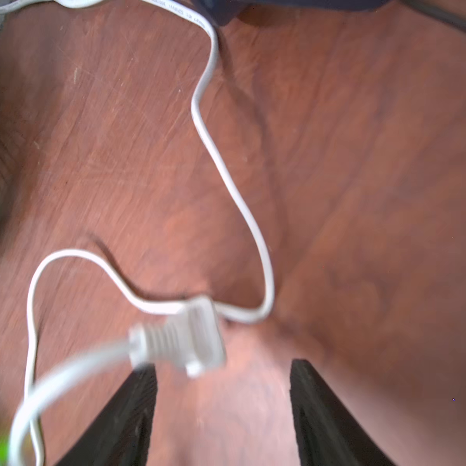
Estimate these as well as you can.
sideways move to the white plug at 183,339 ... left by 20 mm
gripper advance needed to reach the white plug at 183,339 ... 19 mm
